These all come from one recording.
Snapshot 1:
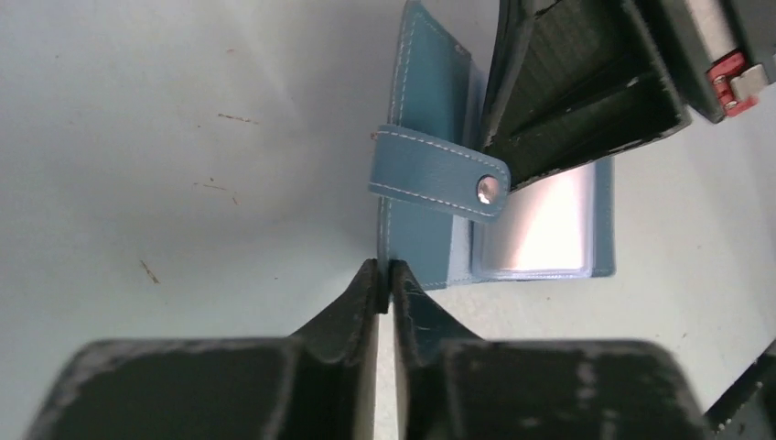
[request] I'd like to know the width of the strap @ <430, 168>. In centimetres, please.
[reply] Around 2.2cm.
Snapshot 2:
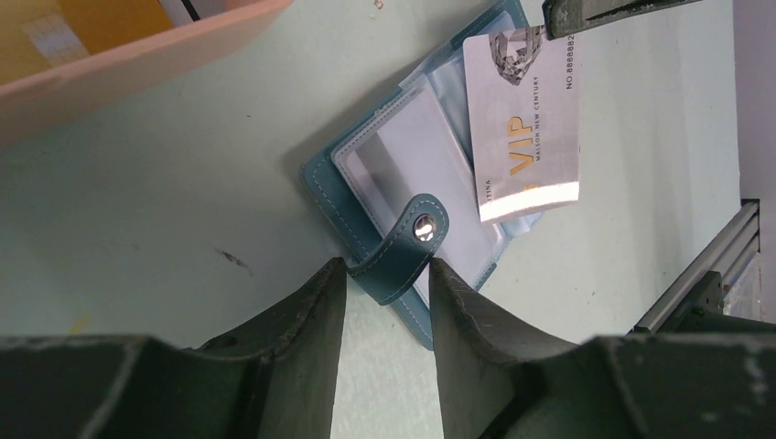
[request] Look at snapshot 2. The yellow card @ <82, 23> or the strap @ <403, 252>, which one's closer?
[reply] The yellow card.
